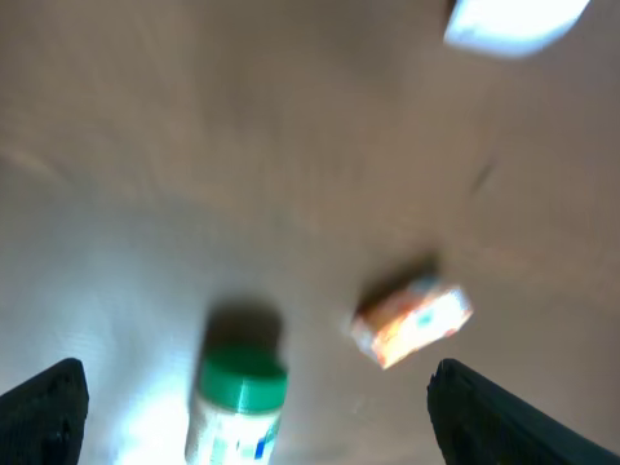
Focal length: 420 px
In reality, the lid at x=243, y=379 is 6.5 centimetres wide.
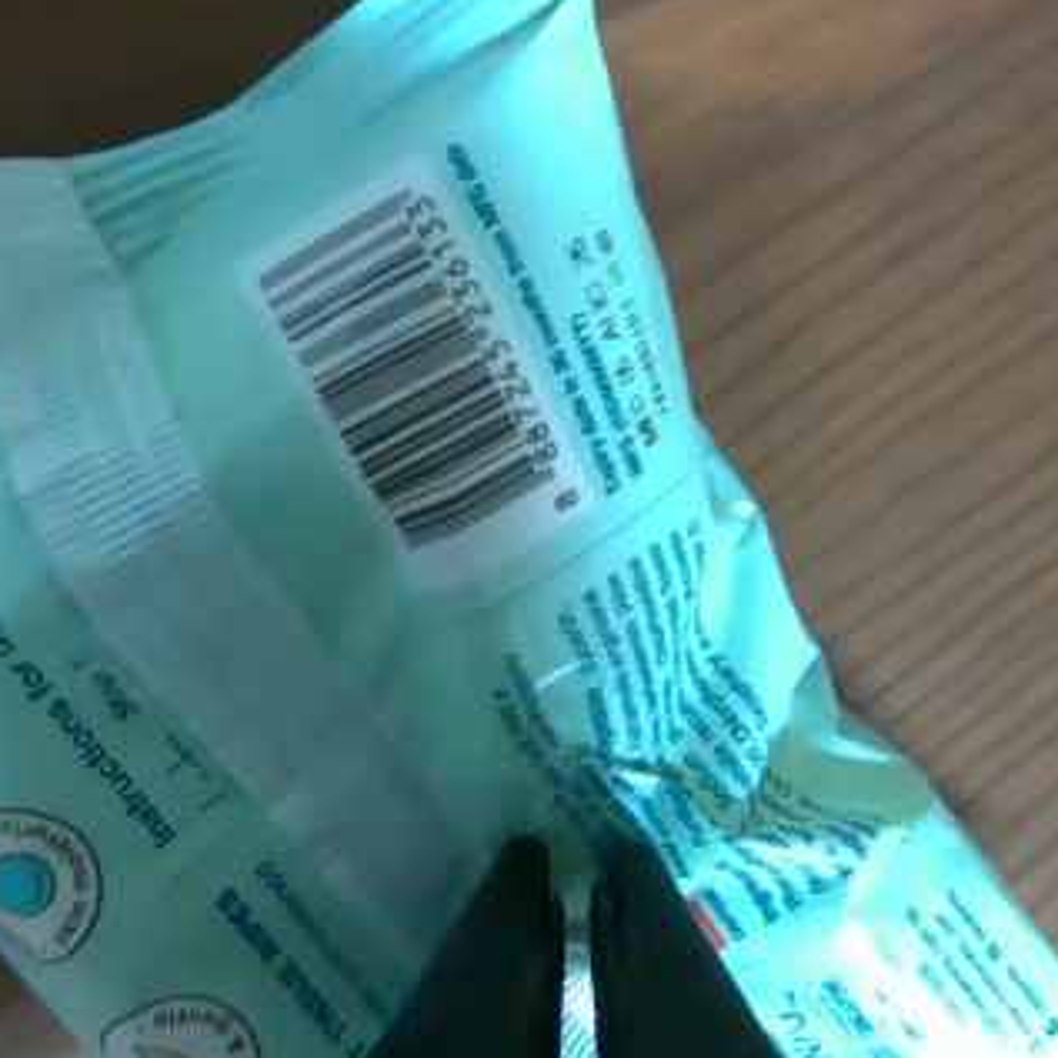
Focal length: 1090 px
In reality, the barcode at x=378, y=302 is 1.8 centimetres wide.
